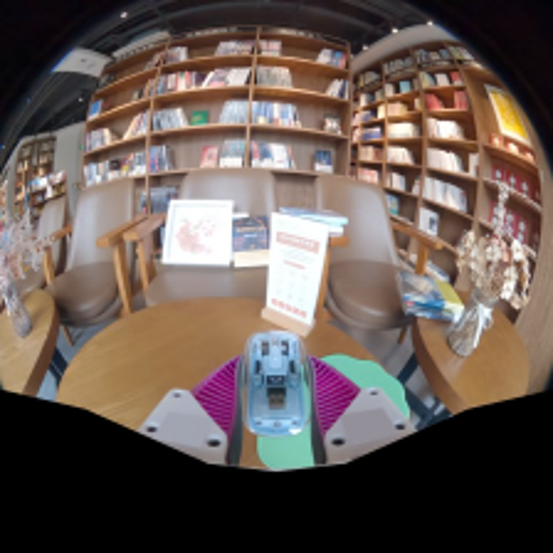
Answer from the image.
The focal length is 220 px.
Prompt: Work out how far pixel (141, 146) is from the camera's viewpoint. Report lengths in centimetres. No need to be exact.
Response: 149cm

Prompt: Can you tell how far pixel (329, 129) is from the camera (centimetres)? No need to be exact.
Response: 155cm

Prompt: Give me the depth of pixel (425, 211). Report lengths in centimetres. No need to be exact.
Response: 186cm

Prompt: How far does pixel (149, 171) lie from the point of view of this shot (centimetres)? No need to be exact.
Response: 146cm

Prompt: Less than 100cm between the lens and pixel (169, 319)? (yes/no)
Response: Yes

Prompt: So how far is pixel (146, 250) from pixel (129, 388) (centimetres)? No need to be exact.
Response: 63cm

